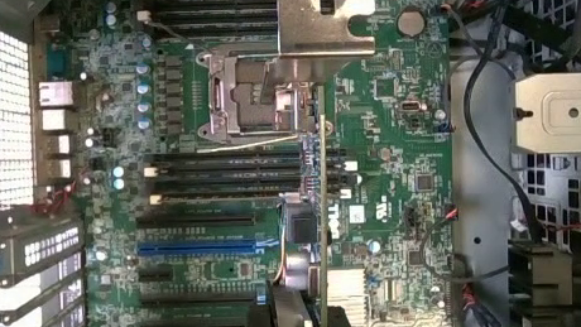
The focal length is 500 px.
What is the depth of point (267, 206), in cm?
38.1
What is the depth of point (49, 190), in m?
0.36
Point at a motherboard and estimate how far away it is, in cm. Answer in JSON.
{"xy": [197, 162], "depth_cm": 37.9}
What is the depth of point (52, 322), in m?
0.33
